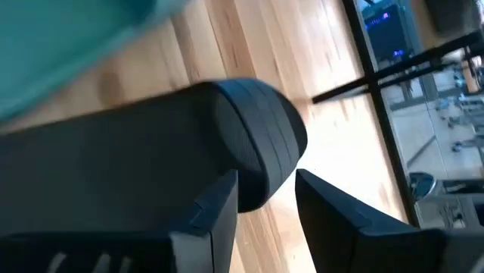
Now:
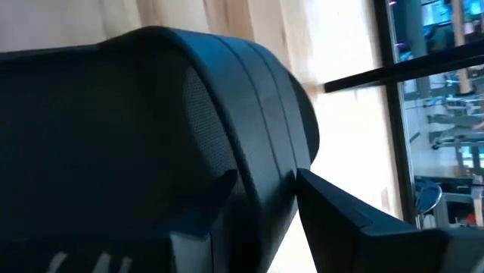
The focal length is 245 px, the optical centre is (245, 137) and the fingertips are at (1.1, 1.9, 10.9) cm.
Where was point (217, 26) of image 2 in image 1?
[229, 68]
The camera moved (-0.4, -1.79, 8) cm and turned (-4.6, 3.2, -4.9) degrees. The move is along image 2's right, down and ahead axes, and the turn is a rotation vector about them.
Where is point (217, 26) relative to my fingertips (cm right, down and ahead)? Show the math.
In image 1: (229, 68)
Lens distortion: small
Without the rotation = (229, 68) rotated by (4.6, -3.2, 4.9) degrees = (222, 44)
Disparity in y = 44 - 26 = 18 px
Pixels from centre = 44 - 137 = -93 px
Depth = (focal length * move down - pixels from centre * move ahead) / disparity = (245 * (-1.79) - (-93) * 8) / 18 = (-438.55 - (-744)) / 18 = 305.45 / 18 = 17.0 cm
Right of the camera = (x - centre x) * depth / focal length = (217 - 245) * 17.0 / 245 = -1.9 cm
Down from the camera = (y - centre y) * depth / focal length = (26 - 137) * 17.0 / 245 = -7.7 cm
From the fingertips = (right, down, depth) - fingertips = (-1.9, -7.7, 17.0) - (1.1, 1.9, 10.9) = (-3.0, -9.6, 6.1) cm
Between the fingers? no
